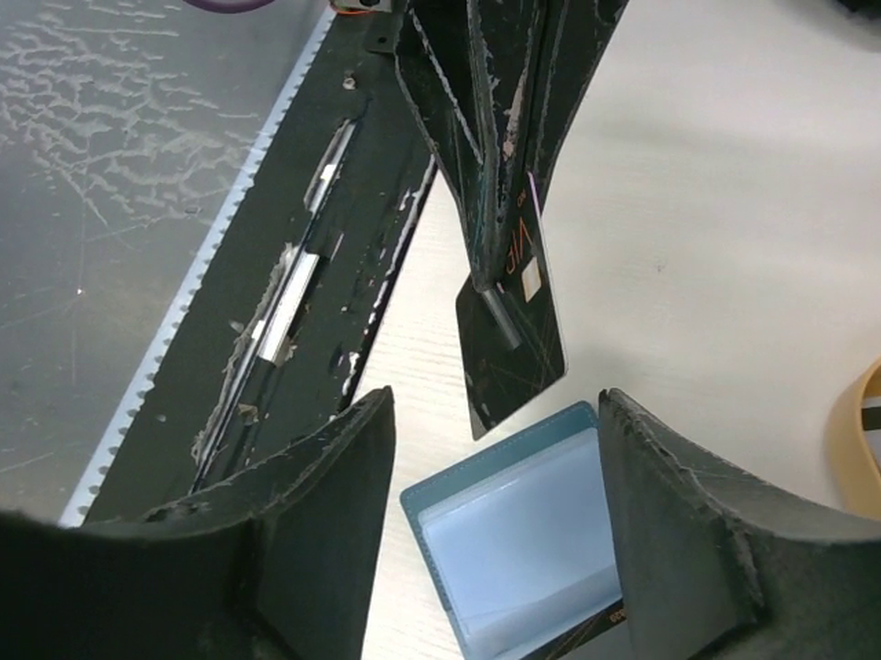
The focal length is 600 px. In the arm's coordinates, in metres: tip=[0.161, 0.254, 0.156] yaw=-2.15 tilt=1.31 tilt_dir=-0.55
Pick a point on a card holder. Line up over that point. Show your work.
Card holder: pixel (510, 512)
Going straight down, the gripper lands at: (530, 489)
Offset right in the image ≈ -0.010 m
Offset up in the image ≈ -0.010 m
Image right, in the arm's axes = (cos(yaw), sin(yaw)) = (cos(-2.15), sin(-2.15)) = (-0.547, -0.837)
Image up, in the arm's axes = (-sin(yaw), cos(yaw)) = (0.837, -0.547)
Move = offset right × image right + offset up × image up = -0.010 × (-0.547, -0.837) + (-0.010) × (0.837, -0.547) = (-0.003, 0.014) m
Target = tip + move = (0.161, 0.254) + (-0.003, 0.014) = (0.158, 0.268) m
Distance to move = √((-0.003)² + 0.014²) = 0.014 m
Lined up already (within 0.02 m)? 0.014 < 0.02, so yes
